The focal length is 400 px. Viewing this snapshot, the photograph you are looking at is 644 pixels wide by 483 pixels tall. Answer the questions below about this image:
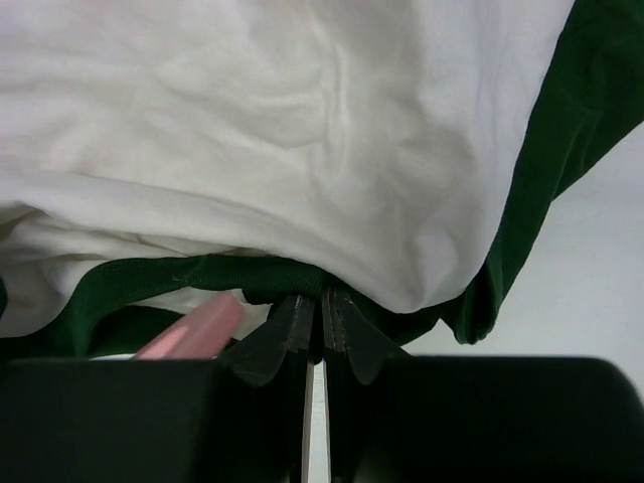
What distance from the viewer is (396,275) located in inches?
6.28

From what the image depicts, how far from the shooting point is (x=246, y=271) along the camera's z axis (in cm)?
15.7

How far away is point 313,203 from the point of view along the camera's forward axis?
159mm

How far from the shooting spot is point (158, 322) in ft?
0.59

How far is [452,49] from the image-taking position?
0.15m

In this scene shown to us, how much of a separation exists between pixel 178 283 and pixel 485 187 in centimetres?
12.6

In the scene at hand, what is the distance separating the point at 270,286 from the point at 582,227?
7.50 inches

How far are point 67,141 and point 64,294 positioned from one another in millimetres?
72

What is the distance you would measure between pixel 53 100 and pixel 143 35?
4.7 centimetres

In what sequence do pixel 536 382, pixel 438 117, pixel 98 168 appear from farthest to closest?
pixel 98 168, pixel 438 117, pixel 536 382

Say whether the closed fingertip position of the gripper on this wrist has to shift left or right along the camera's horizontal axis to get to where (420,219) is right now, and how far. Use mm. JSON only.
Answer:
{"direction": "right", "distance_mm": 40}

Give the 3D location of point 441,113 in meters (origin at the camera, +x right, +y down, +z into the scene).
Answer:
(0.046, -0.047, 0.146)

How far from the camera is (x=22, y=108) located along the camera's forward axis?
0.16m

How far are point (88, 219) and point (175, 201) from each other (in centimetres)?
3.6

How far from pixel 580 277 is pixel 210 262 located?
21.8 centimetres

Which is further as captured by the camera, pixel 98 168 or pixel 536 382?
pixel 98 168

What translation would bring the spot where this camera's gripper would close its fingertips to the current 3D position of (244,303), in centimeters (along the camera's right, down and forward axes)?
(-3.0, 0.5, 1.0)

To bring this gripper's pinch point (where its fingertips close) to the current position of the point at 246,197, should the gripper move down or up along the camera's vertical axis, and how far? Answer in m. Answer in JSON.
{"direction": "up", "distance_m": 0.038}

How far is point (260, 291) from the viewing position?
152 mm

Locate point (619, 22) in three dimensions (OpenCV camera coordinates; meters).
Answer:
(0.131, -0.095, 0.171)

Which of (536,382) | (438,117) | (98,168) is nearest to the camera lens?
(536,382)

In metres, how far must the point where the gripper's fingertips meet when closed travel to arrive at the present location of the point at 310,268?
0.01

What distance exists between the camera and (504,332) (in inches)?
9.71

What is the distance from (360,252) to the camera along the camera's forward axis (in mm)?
158

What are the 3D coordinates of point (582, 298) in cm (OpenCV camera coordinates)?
(16.5, 3.7, 24.5)

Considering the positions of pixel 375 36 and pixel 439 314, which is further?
pixel 439 314
